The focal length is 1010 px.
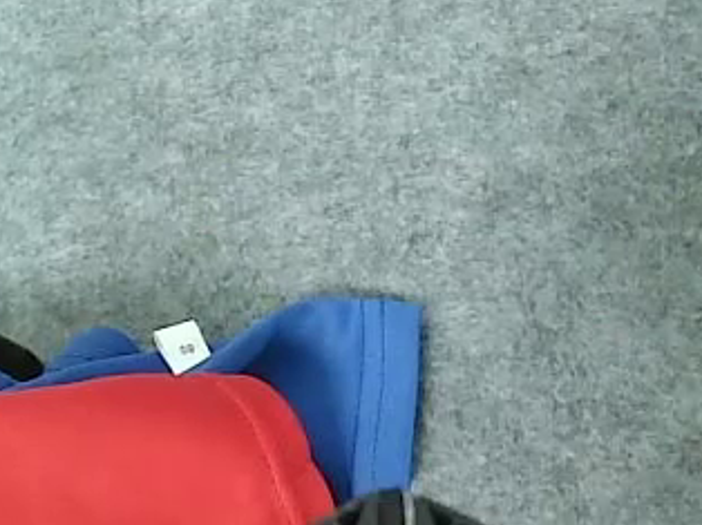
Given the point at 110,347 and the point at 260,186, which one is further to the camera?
the point at 260,186

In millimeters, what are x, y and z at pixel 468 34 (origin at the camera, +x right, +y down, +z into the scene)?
(41, -78, 353)

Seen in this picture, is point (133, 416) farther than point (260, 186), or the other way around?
point (260, 186)

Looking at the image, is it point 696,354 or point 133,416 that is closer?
point 133,416

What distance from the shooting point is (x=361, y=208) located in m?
0.34

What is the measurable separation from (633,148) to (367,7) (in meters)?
0.11

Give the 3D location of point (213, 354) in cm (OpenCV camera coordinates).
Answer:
(-4.1, 2.8, 30.9)

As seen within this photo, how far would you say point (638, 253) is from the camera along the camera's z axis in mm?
320

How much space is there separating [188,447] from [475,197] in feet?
0.43

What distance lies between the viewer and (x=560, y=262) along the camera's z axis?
0.32m

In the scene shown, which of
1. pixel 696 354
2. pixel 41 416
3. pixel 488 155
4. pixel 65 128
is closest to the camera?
pixel 41 416

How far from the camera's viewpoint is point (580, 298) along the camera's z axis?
1.048 feet

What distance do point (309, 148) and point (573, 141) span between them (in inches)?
3.52

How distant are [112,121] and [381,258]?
0.11m

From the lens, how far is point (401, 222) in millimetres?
339

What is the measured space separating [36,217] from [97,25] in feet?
0.24

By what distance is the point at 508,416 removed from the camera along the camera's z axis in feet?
1.03

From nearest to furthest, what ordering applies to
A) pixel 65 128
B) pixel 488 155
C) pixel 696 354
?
1. pixel 696 354
2. pixel 488 155
3. pixel 65 128

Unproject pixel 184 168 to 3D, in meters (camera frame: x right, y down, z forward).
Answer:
(-0.056, -0.032, 0.359)

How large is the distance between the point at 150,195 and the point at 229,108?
0.04 m

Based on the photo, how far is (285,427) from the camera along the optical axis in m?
0.28

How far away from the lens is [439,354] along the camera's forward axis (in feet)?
1.06

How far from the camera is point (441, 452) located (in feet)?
1.03
